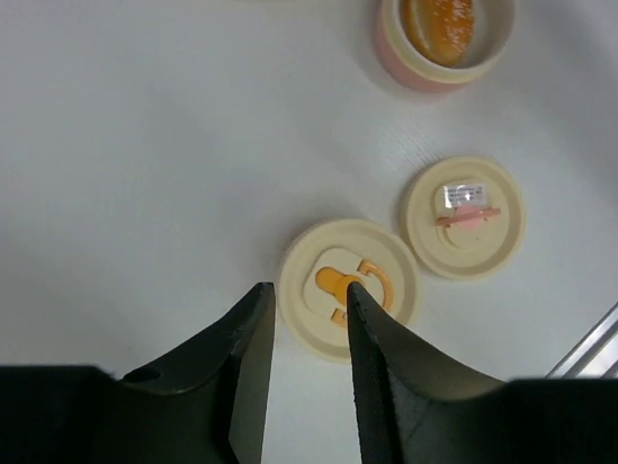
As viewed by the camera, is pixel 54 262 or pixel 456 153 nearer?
pixel 54 262

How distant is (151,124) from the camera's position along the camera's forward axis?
0.391 meters

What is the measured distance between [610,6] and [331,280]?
39.0 centimetres

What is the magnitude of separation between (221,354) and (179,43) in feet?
1.235

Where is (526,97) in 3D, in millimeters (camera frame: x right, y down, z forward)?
(210, -130, 424)

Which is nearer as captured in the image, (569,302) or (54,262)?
(54,262)

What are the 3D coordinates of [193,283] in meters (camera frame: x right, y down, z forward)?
(-0.105, 0.046, 0.396)

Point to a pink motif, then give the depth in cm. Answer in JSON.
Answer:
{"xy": [463, 215], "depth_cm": 39.7}

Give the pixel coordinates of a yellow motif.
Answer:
(342, 285)

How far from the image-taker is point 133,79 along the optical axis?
389 millimetres

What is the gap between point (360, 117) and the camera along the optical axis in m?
0.409

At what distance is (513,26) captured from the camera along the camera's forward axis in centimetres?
36.6

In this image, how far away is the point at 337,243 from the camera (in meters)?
0.346

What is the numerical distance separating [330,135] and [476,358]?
25.5cm

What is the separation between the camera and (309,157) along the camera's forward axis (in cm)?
40.5

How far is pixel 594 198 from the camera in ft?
1.421

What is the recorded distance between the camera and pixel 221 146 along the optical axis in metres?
0.397

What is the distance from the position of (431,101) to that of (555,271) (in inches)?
8.10
